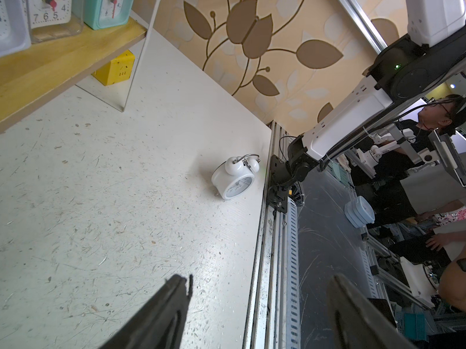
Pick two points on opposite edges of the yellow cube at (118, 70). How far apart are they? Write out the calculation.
Actual span ~ 7.5 cm
Edge pixels: (101, 82), (134, 60)
Apparent span = sqrt((134 - 101)**2 + (82 - 60)**2) = 40 px
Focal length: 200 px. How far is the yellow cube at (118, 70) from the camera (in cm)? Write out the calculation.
Distance from the camera = focal length * actual span / apparent span = 200 * 7.5 / 40 = 37.5 cm
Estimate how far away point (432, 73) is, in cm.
32.7
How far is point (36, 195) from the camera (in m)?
0.245
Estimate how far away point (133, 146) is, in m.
0.360
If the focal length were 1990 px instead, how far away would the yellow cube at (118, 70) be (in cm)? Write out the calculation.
Distance from the camera = focal length * actual span / apparent span = 1990 * 7.5 / 40 = 373.1 cm
